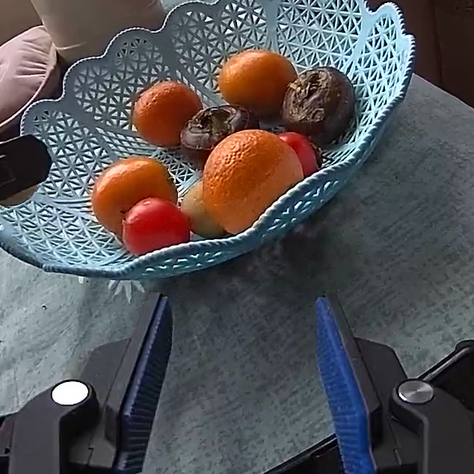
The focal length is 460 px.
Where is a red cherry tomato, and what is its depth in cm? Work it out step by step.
Position in the image: (154, 223)
Edges: (122, 233), (186, 214)
Size in the image = √((186 - 122)² + (233 - 214)²) = 67 px
Actual size ≈ 2.9 cm
Depth = focal length × actual size / size in the image = 460 × 2.9 / 67 = 19.9 cm
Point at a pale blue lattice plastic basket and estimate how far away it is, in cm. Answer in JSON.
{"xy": [312, 24], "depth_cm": 25.7}
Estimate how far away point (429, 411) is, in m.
0.071
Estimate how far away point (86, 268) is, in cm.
14.2
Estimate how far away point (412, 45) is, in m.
0.162
